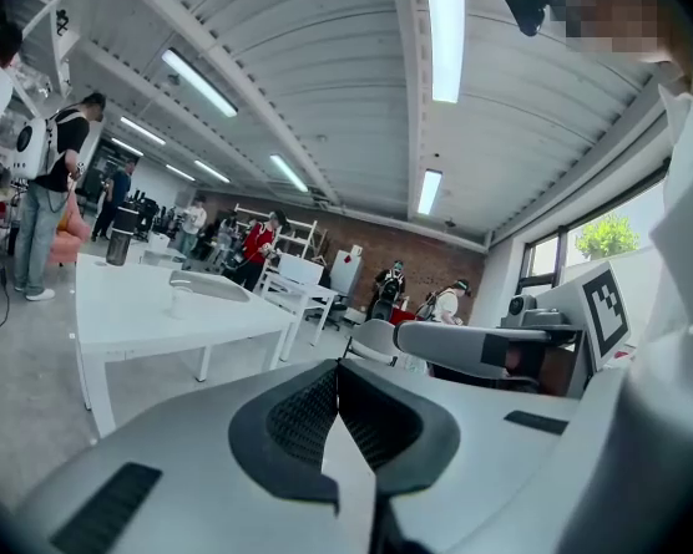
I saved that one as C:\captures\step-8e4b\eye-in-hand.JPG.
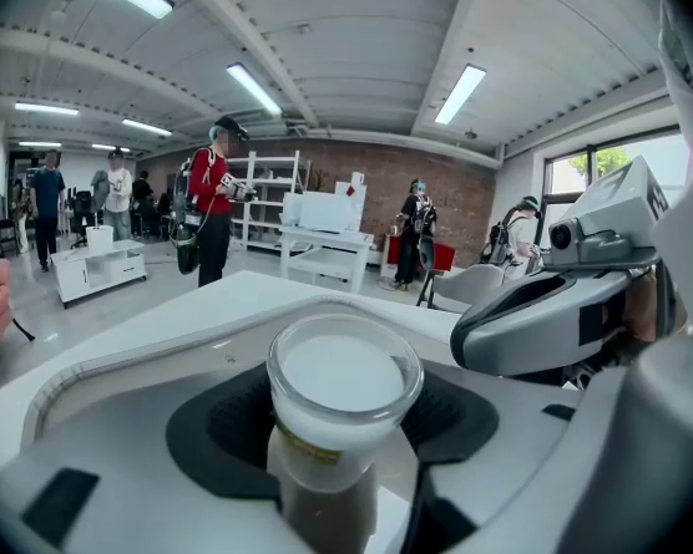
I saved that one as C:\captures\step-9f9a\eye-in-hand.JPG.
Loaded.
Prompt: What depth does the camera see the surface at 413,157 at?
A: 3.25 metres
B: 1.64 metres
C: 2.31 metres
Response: A

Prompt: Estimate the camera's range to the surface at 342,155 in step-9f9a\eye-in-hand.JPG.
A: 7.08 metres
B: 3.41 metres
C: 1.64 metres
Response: B

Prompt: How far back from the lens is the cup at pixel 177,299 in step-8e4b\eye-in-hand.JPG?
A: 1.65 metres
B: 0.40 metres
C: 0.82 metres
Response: B

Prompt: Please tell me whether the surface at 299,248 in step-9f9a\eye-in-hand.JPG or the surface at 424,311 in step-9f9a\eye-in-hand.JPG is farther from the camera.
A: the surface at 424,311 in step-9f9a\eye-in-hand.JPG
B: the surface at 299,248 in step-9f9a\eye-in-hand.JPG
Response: B

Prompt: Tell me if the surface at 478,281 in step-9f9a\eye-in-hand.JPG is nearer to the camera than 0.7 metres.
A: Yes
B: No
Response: B

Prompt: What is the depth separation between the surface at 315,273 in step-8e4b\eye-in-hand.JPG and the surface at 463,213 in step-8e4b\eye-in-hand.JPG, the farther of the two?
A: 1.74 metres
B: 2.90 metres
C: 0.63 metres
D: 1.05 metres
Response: D

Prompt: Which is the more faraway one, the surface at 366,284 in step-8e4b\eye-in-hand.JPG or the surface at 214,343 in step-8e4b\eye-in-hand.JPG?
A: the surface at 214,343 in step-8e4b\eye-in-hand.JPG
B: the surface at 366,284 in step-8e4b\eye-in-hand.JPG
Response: B

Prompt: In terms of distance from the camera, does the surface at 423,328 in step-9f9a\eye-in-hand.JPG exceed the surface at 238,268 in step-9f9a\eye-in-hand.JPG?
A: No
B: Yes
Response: A

